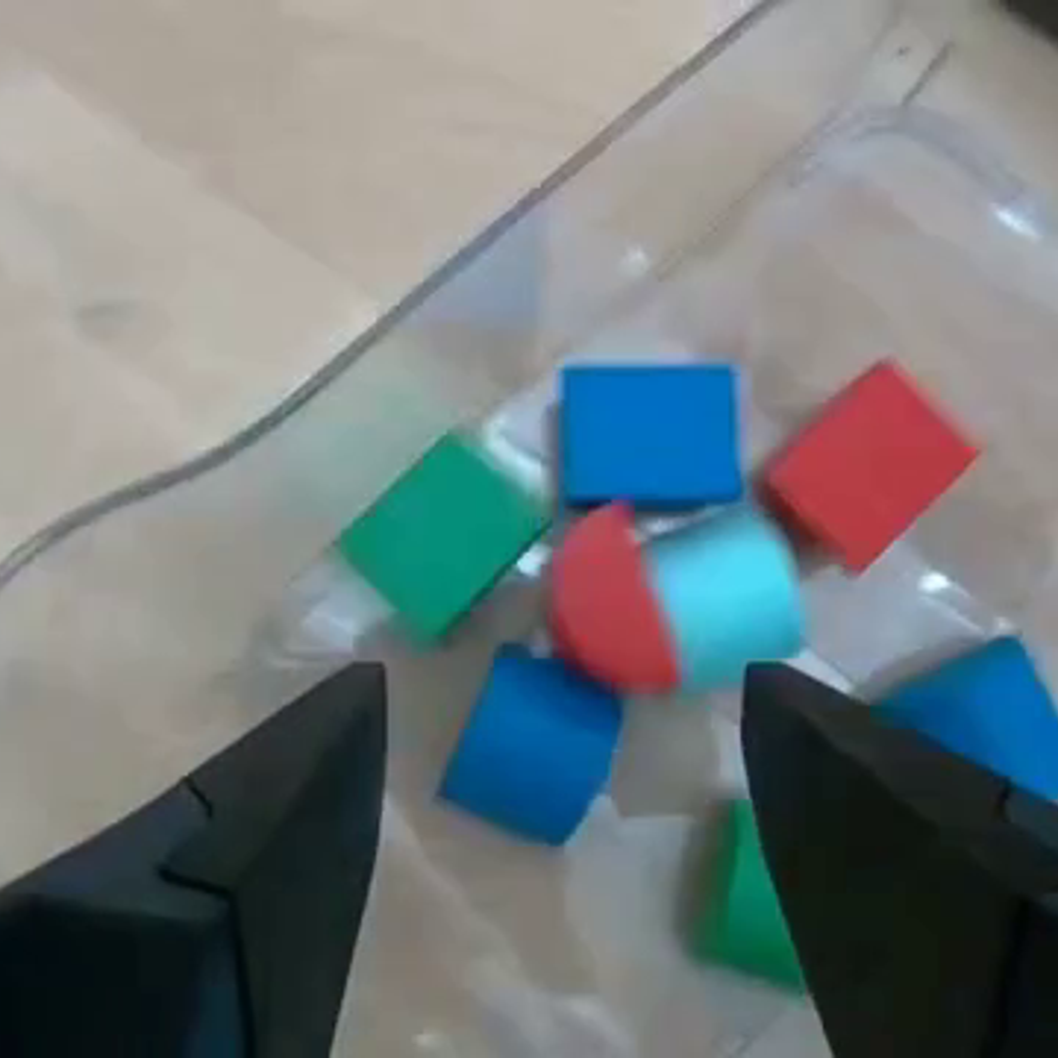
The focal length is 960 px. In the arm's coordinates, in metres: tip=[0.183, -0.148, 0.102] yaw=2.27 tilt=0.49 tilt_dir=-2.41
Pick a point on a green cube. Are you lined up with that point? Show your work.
Green cube: pixel (454, 524)
Where the gripper would land: (536, 679)
Error right in the picture ≈ -0.018 m
Error up in the picture ≈ 0.033 m
Picture right, in the arm's axes = (cos(yaw), sin(yaw)) = (cos(2.27), sin(2.27)) = (-0.644, 0.765)
Picture up, in the arm's axes = (-sin(yaw), cos(yaw)) = (-0.765, -0.644)
Move = error right * picture right + error up * picture up = -0.018 * (-0.644, 0.765) + 0.033 * (-0.765, -0.644) = (-0.014, -0.035) m
Goal = tip + move = (0.183, -0.148) + (-0.014, -0.035) = (0.169, -0.183) m
Length of the move = sqrt((-0.014)^2 + (-0.035)^2) = 0.038 m
Lined up (within 0.02 m)? 0.038 >= 0.02, so no
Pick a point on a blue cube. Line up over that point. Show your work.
Blue cube: pixel (650, 412)
Where the gripper would land: (536, 679)
Error right in the picture ≈ 0.024 m
Error up in the picture ≈ 0.057 m
Picture right, in the arm's axes = (cos(yaw), sin(yaw)) = (cos(2.27), sin(2.27)) = (-0.644, 0.765)
Picture up, in the arm's axes = (-sin(yaw), cos(yaw)) = (-0.765, -0.644)
Move = error right * picture right + error up * picture up = 0.024 * (-0.644, 0.765) + 0.057 * (-0.765, -0.644) = (-0.059, -0.018) m
Goal = tip + move = (0.183, -0.148) + (-0.059, -0.018) = (0.124, -0.166) m
Length of the move = sqrt((-0.059)^2 + (-0.018)^2) = 0.062 m
Lined up before moving (within 0.02 m)? 0.062 >= 0.02, so no
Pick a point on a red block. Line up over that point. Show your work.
Red block: pixel (877, 454)
Where the gripper would land: (536, 679)
Error right in the picture ≈ 0.073 m
Error up in the picture ≈ 0.048 m
Picture right, in the arm's axes = (cos(yaw), sin(yaw)) = (cos(2.27), sin(2.27)) = (-0.644, 0.765)
Picture up, in the arm's axes = (-sin(yaw), cos(yaw)) = (-0.765, -0.644)
Move = error right * picture right + error up * picture up = 0.073 * (-0.644, 0.765) + 0.048 * (-0.765, -0.644) = (-0.084, 0.025) m
Goal = tip + move = (0.183, -0.148) + (-0.084, 0.025) = (0.099, -0.123) m
Length of the move = sqrt((-0.084)^2 + 0.025^2) = 0.088 m
Lined up before moving (within 0.02 m)? 0.088 >= 0.02, so no
